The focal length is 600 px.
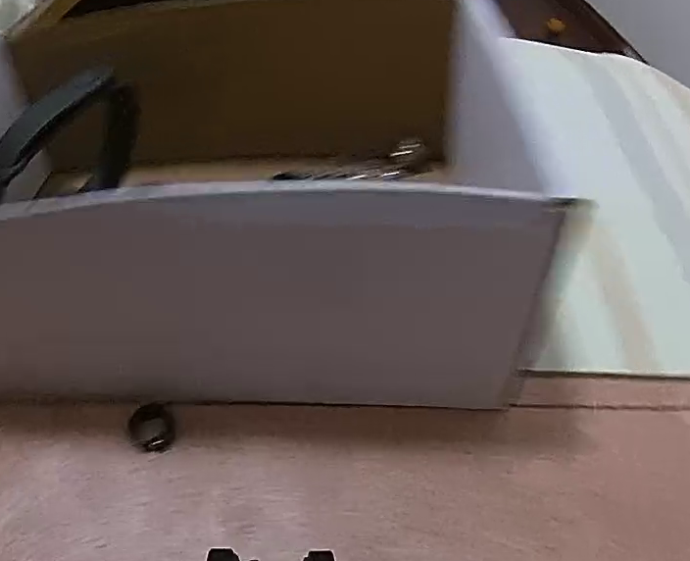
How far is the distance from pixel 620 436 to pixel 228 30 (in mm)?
181

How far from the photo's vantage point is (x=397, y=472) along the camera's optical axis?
145 millimetres

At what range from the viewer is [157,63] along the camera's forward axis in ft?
0.683

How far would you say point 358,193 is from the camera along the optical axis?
11.0 cm

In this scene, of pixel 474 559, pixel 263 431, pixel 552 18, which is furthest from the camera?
pixel 552 18

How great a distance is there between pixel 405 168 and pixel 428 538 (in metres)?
0.143

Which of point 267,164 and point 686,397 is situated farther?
point 267,164

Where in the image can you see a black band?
[69,139]

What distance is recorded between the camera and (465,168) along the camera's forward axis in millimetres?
209

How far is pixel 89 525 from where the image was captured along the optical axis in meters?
0.132

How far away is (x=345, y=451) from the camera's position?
14.8 centimetres

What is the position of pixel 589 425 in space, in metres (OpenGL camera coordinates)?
(0.068, -0.036, -0.154)

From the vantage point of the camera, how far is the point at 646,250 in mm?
205

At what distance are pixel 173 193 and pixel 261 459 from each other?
73 mm

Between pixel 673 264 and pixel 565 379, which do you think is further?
pixel 673 264

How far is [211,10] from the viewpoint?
19.5cm

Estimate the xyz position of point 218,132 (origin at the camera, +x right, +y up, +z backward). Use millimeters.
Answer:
(-48, 59, -230)

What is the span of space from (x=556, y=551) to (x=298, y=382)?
0.077 meters

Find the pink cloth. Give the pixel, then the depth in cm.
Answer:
[469,492], 14.0 cm
